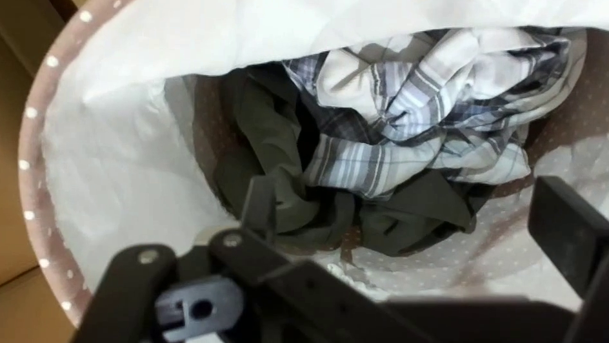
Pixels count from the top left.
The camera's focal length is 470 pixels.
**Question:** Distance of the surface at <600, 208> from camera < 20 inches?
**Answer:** yes

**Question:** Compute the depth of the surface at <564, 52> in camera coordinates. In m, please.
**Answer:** ~0.367 metres

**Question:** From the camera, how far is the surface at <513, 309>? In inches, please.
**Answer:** ~3.7 inches

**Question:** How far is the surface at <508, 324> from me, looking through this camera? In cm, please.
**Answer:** ~9.0 centimetres

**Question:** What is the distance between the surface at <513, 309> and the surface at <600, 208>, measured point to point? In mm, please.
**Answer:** ~372 millimetres

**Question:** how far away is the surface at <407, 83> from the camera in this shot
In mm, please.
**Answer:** ~401 millimetres

